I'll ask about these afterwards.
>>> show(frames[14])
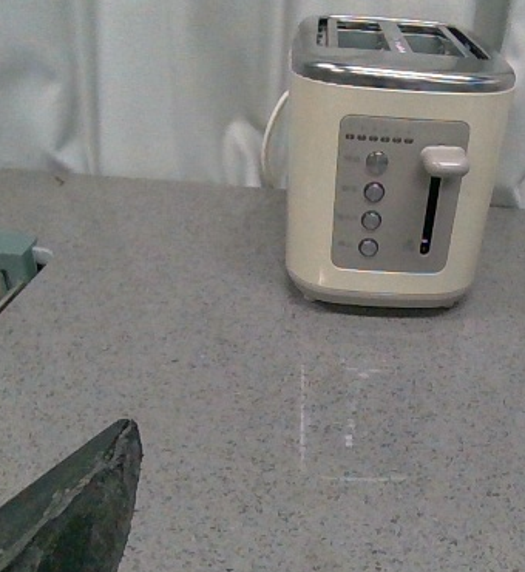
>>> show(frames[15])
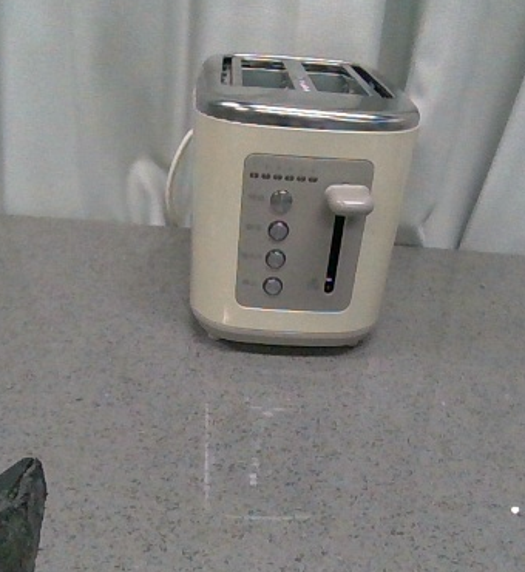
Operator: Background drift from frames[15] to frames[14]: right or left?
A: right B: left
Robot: A: right
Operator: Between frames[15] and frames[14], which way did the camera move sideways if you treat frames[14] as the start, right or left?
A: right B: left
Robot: A: right
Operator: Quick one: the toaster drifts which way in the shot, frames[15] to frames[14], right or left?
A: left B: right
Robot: B: right
